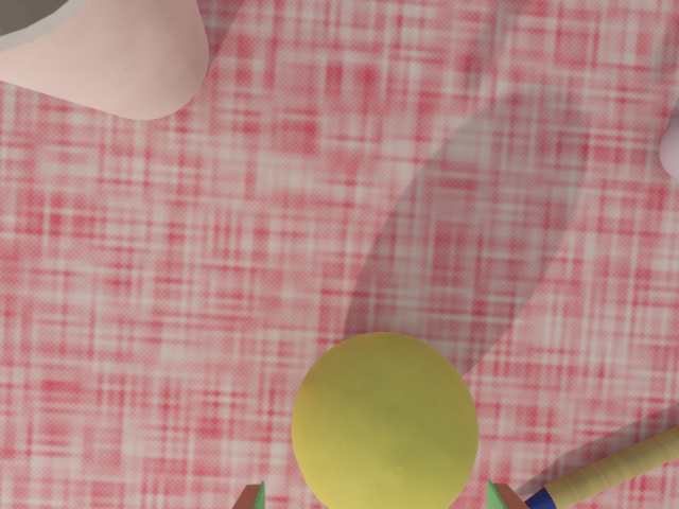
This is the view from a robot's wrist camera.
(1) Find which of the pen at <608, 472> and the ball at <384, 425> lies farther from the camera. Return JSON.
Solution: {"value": "pen"}
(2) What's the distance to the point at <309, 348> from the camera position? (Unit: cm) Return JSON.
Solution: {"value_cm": 19.8}
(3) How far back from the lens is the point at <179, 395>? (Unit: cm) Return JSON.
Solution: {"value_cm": 19.7}
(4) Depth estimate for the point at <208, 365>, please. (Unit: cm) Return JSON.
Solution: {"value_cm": 19.7}
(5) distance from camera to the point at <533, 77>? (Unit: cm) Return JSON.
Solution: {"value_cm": 19.7}
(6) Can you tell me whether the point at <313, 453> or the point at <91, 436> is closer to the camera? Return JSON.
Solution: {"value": "point at <313, 453>"}
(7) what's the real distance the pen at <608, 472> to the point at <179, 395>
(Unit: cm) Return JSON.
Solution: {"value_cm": 18.6}
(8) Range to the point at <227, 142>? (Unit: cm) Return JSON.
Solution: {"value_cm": 19.4}
